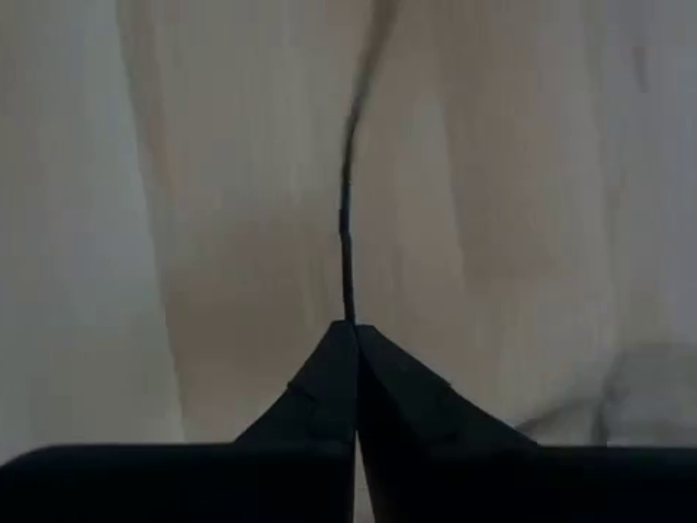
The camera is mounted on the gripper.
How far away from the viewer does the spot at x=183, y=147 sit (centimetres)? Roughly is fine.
13

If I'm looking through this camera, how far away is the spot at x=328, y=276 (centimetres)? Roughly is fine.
14

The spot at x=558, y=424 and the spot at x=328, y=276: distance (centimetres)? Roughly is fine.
8

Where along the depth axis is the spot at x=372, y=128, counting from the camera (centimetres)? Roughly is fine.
14

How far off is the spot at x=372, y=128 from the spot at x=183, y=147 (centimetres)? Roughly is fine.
5

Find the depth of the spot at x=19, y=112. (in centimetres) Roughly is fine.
13

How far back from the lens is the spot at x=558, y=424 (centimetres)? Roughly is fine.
14

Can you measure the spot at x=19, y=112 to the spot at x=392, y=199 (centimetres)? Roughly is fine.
11

